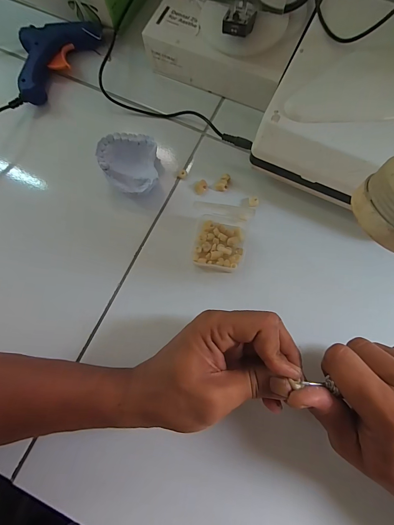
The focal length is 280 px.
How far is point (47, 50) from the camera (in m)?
0.327
